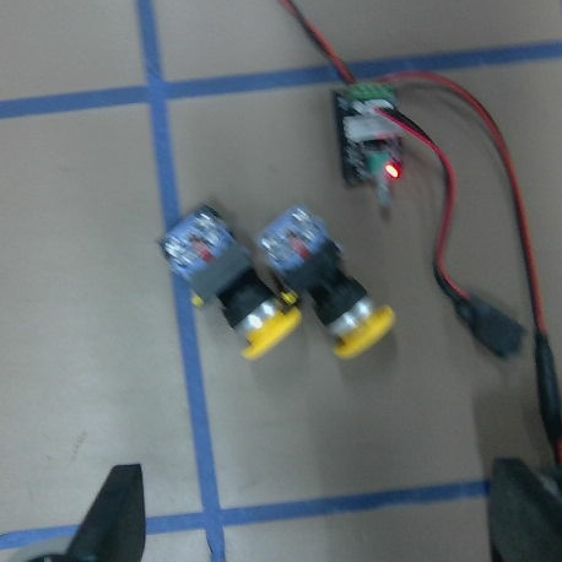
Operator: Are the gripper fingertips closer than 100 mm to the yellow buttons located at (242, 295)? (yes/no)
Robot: no
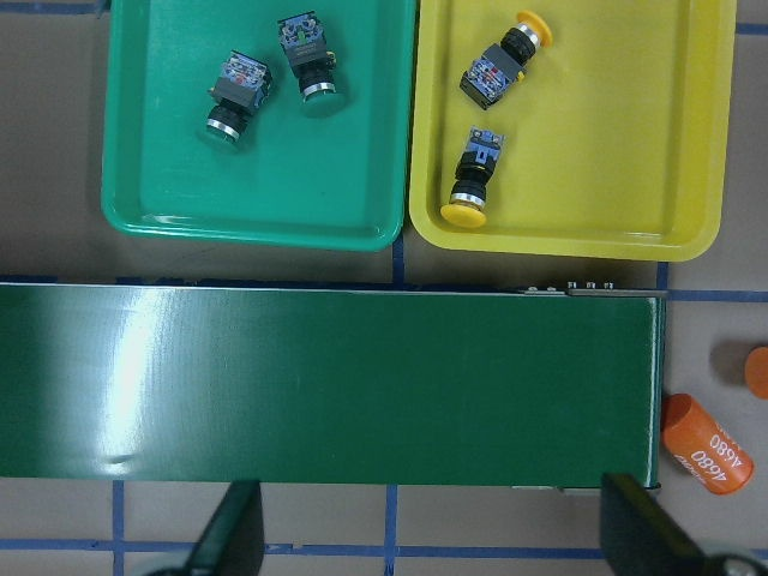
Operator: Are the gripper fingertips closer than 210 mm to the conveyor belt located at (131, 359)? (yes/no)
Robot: no
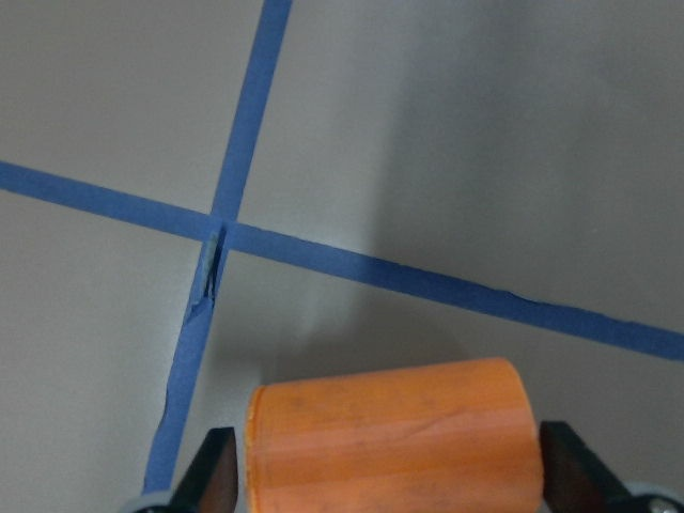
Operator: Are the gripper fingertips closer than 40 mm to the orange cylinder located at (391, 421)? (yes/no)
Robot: yes
